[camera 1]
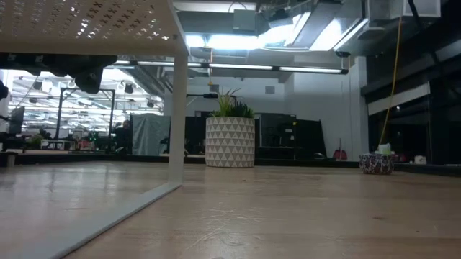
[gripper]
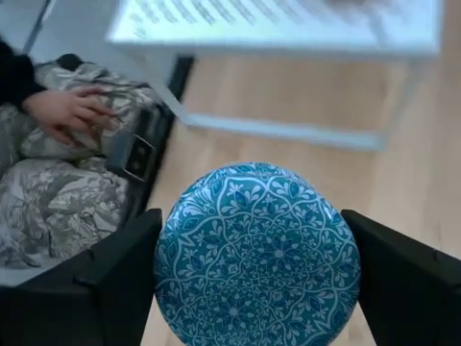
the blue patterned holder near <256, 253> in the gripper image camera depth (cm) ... 8
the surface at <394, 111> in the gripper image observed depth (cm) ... 32
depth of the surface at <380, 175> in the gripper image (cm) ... 31
